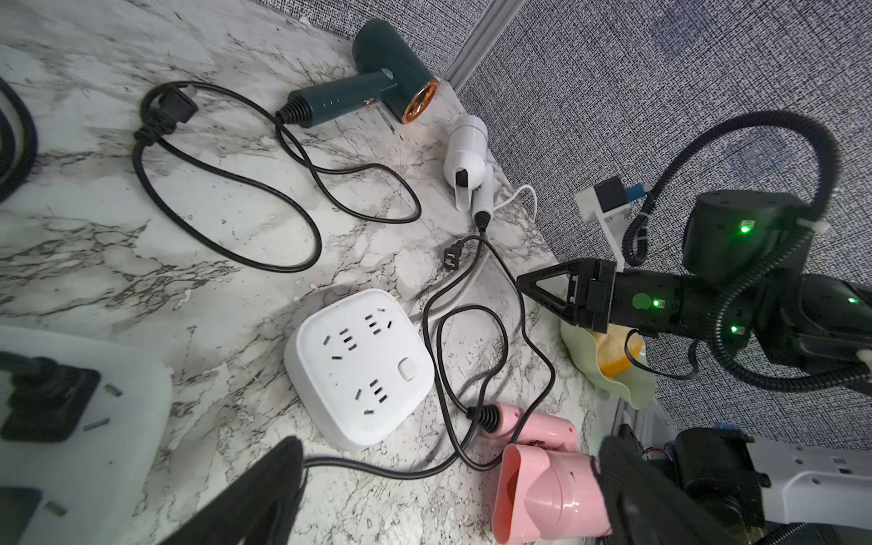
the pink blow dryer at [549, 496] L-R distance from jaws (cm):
right by 8.6
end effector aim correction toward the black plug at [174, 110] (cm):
left by 19.8 / up by 9.0
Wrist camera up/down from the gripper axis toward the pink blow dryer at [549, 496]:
down
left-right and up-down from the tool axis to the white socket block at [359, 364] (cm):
left by 6.1 / down by 6.1
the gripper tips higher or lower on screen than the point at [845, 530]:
higher
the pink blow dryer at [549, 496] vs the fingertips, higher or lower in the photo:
lower
